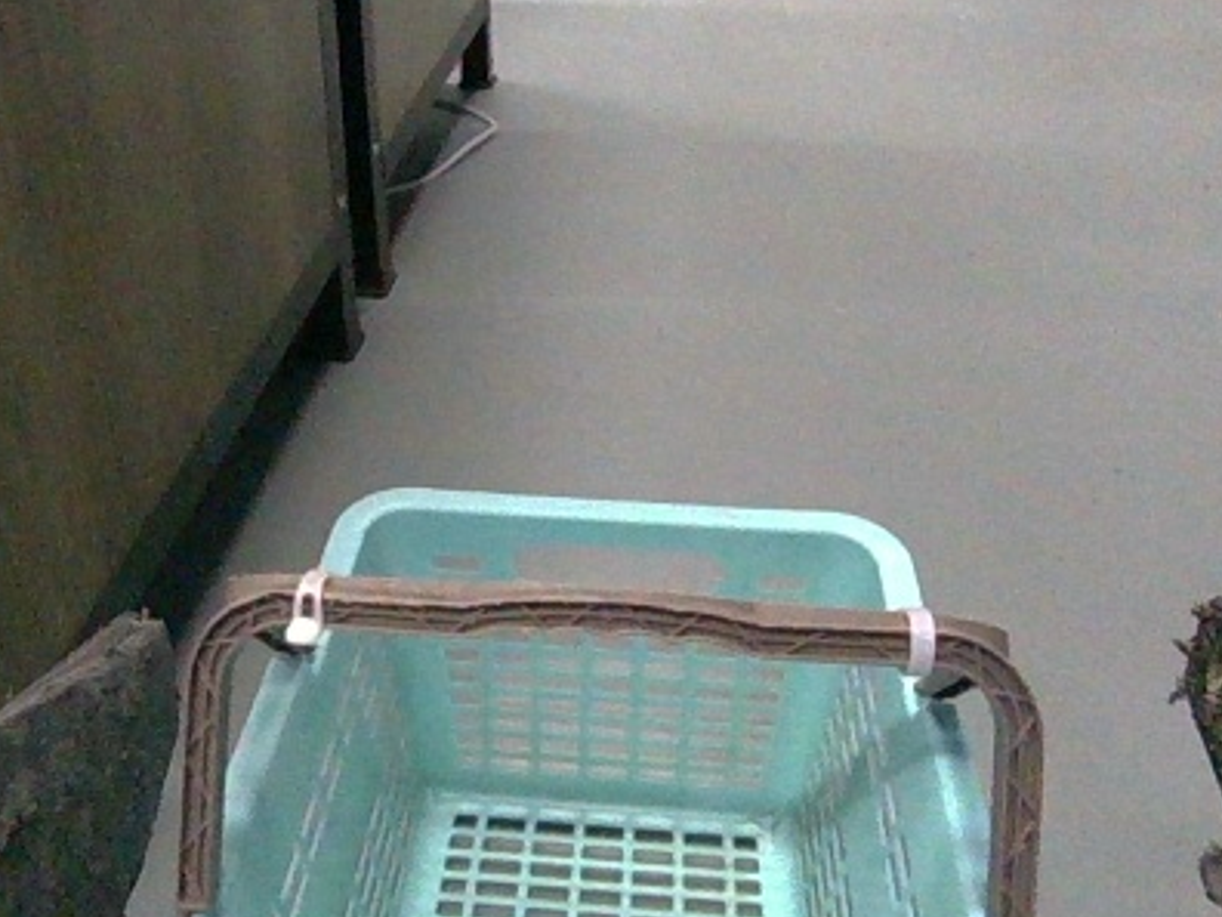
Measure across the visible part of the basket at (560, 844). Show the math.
True size ~ 28.0 cm
Edge pixels: (186, 799), (1035, 799)
Size in the image = 1035 - 186 = 849 px
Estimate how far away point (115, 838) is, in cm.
8.9
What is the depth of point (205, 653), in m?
0.417
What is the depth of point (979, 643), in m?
0.391
